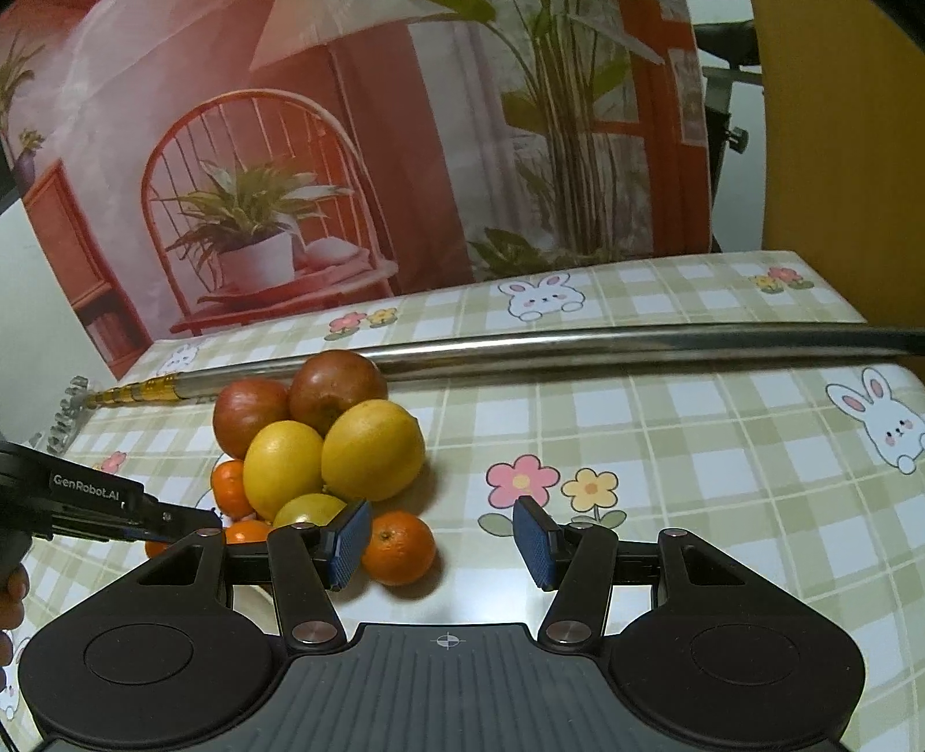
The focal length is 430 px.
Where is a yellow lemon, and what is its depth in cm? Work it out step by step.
Location: (374, 448)
Edge pixels: (322, 450), (425, 450)
Apparent size = 425 - 322 = 103 px
Physical size: about 5.8 cm
Distance = focal length * physical size / apparent size = 430 * 5.8 / 103 = 24.2 cm
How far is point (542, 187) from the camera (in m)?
0.547
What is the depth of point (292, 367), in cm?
34.9
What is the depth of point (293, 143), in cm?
51.3
